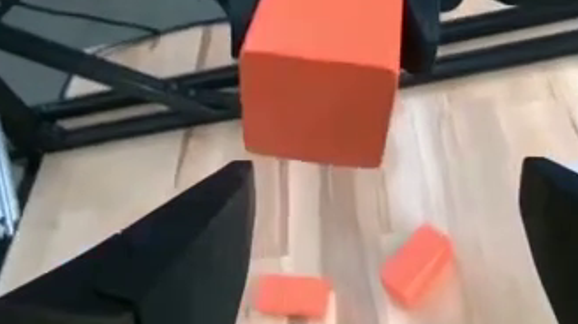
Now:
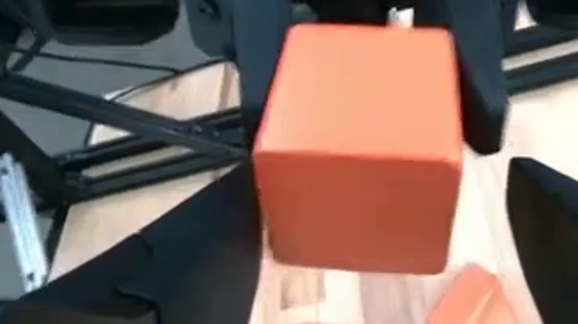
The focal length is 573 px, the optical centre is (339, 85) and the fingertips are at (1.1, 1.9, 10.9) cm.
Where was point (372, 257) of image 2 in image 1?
[324, 145]
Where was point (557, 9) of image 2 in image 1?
out of view
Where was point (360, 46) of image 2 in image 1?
out of view
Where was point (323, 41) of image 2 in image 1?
out of view
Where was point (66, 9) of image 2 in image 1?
out of view
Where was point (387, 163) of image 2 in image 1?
[341, 67]
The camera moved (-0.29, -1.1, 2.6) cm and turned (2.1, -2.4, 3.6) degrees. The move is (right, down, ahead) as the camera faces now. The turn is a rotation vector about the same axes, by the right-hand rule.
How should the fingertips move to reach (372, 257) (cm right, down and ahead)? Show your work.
Same point in image 1: (324, 145)
Lens distortion: small
Corrected for the turn = (324, 145) rotated by (-2.1, 2.4, -3.6) degrees = (352, 166)
Shift in y = 166 - 257 = -91 px
Pixels from centre = 166 - 85 = 81 px
Depth = (focal length * move down - pixels from centre * move ahead) / shift = (573 * (-1.1) - 81 * 2.6) / (-91) = (-630.3 - 210.6) / (-91) = -840.9 / (-91) = 9.2 cm
Right of the camera = (x - centre x) * depth / focal length = (372 - 339) * 9.2 / 573 = 0.5 cm
Down from the camera = (y - centre y) * depth / focal length = (257 - 85) * 9.2 / 573 = 2.8 cm
From the fingertips = (right, down, depth) - fingertips = (0.5, 2.8, 9.2) - (1.1, 1.9, 10.9) = (-0.6, 0.9, -1.7) cm
Between the fingers? yes
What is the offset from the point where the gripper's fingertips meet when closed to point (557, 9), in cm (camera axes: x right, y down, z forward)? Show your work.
Same point in image 1: out of view, so can't triangulate
Estimated depth: about 16.9 cm
Right of the camera = (x - centre x) * depth / focal length = (557 - 339) * 16.9 / 573 = 6.4 cm
Down from the camera = (y - centre y) * depth / focal length = (9 - 85) * 16.9 / 573 = -2.2 cm
From the fingertips = (right, down, depth) - fingertips = (6.4, -2.2, 16.9) - (1.1, 1.9, 10.9) = (5.3, -4.1, 6.0) cm
Between the fingers? no
